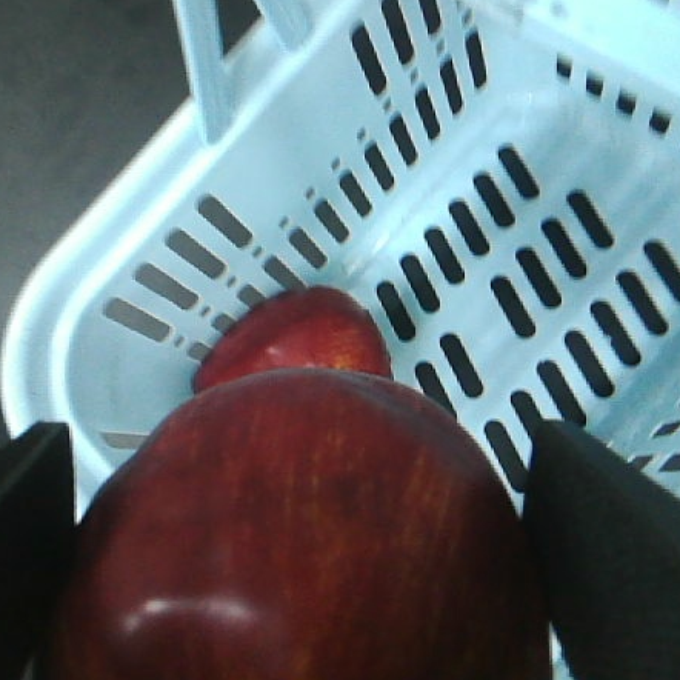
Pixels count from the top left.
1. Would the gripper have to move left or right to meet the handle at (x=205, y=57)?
left
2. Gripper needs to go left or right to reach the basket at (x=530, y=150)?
right
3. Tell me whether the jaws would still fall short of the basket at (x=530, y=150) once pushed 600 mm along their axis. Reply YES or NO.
NO
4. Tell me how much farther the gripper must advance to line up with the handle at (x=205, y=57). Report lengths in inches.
5.2
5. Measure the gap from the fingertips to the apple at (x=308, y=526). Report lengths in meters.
0.032
